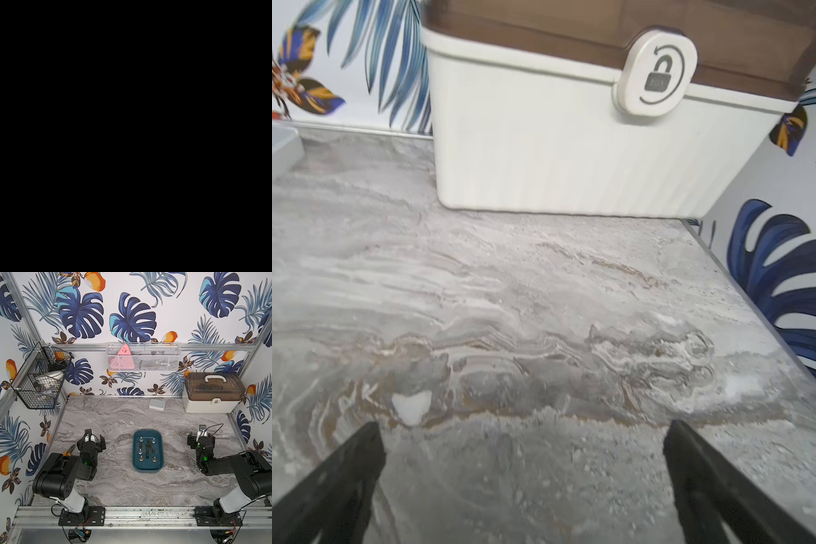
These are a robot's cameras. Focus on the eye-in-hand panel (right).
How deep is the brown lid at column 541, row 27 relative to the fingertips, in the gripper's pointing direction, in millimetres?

The axial distance from the jaws to the brown lid at column 541, row 27 is 189 mm.

